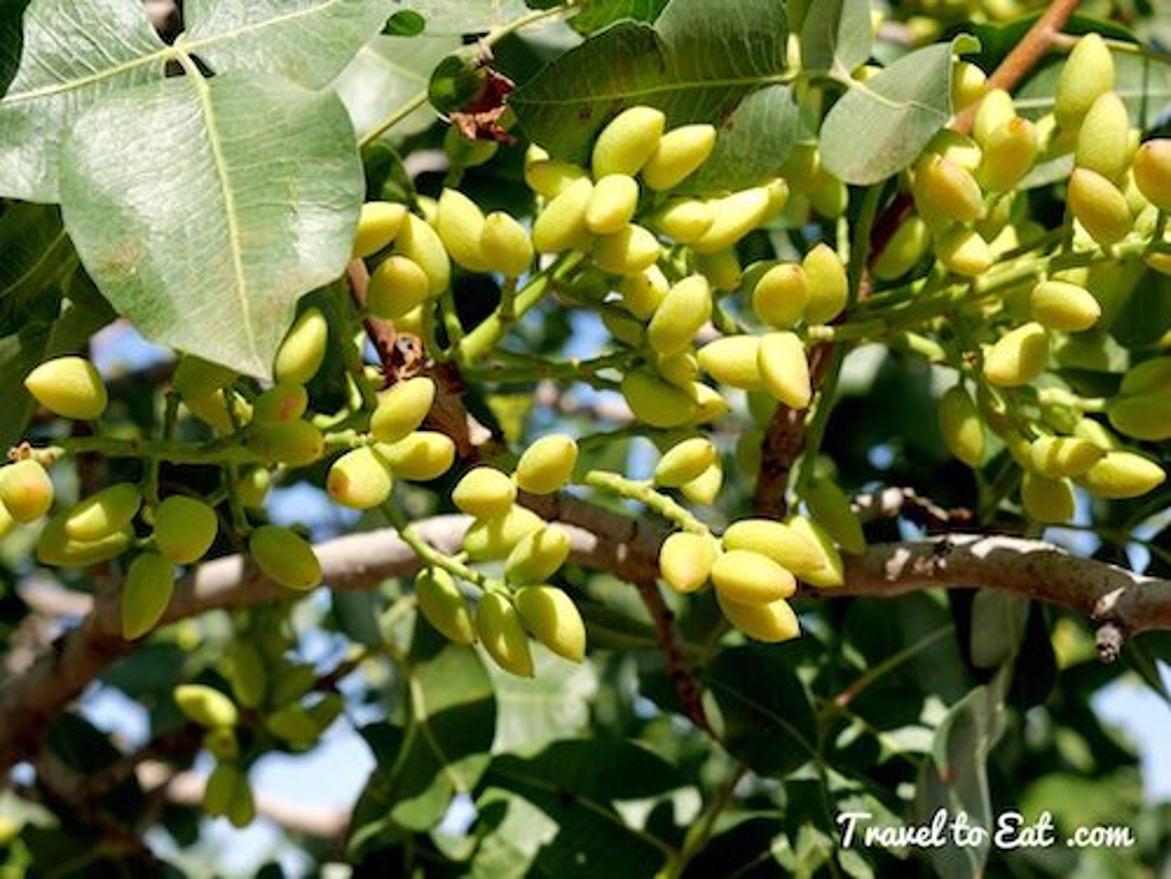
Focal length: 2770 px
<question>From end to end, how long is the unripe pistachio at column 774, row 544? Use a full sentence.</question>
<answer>Measured end to end, the unripe pistachio at column 774, row 544 is approximately 2.1 cm.</answer>
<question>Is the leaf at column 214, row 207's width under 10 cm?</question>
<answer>Yes</answer>
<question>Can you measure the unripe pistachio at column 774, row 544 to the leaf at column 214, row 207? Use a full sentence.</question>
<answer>Between the unripe pistachio at column 774, row 544 and the leaf at column 214, row 207, the distance is 14.0 cm.</answer>
